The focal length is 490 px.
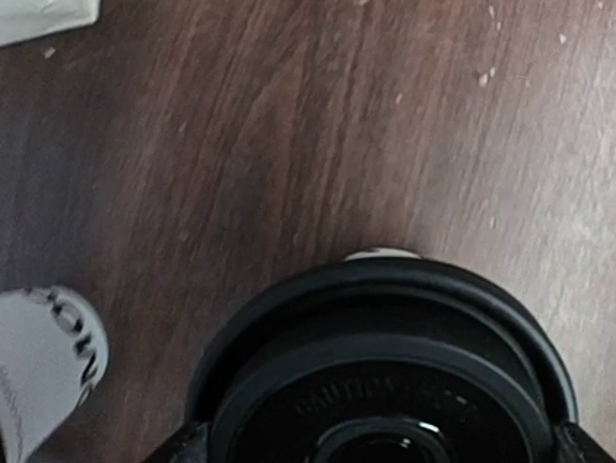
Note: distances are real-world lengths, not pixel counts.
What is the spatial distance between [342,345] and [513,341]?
0.123ft

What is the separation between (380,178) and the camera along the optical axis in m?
0.215

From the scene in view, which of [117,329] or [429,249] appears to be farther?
[117,329]

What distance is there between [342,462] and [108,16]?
0.239 metres

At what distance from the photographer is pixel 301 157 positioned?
220 mm

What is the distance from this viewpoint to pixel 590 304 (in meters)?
0.204

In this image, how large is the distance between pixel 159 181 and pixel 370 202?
0.338ft

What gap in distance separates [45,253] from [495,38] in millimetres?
259

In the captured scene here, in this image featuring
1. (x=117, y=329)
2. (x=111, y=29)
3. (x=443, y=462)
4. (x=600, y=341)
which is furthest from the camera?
(x=117, y=329)

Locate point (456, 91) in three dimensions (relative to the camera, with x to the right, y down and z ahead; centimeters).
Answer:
(6.5, -6.2, 20.4)

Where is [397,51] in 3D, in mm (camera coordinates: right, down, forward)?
(39, -80, 206)

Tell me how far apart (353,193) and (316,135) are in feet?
0.103

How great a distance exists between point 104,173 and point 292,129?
0.103 metres

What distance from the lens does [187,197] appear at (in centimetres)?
23.3

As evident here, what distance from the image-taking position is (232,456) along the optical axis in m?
0.092

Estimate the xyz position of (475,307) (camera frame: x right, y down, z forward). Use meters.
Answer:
(0.034, 0.016, 0.096)

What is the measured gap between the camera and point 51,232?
0.251 m

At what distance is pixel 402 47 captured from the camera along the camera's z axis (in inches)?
8.09

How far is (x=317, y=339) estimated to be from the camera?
87 millimetres

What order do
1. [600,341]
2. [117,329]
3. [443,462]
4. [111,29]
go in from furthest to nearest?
1. [117,329]
2. [111,29]
3. [600,341]
4. [443,462]

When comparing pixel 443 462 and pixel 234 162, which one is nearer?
pixel 443 462

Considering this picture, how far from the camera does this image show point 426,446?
84 mm

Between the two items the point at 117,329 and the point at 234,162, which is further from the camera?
the point at 117,329
